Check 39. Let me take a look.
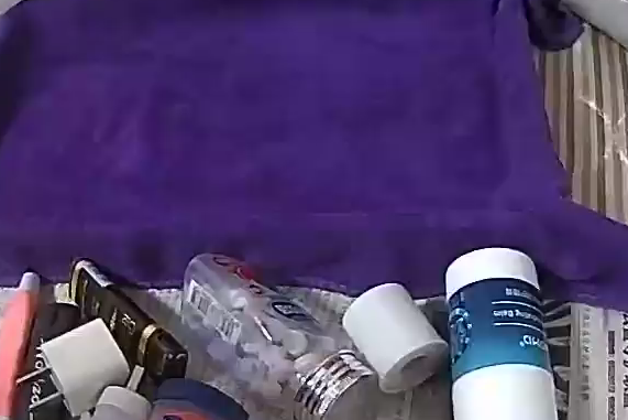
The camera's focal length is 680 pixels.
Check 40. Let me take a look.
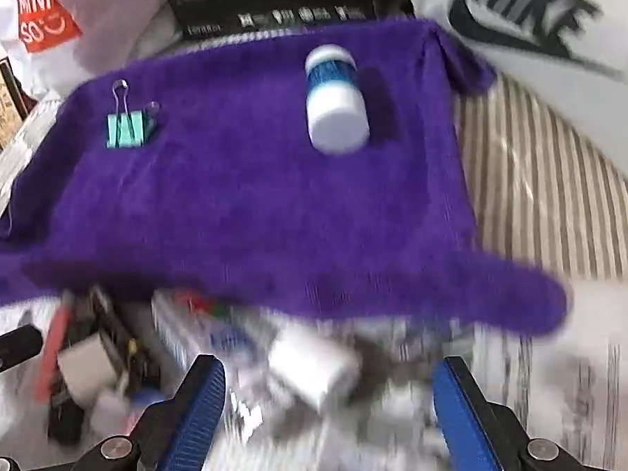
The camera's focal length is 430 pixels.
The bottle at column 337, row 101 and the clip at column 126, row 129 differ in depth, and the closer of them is the bottle.
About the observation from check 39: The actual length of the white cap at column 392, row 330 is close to four centimetres.
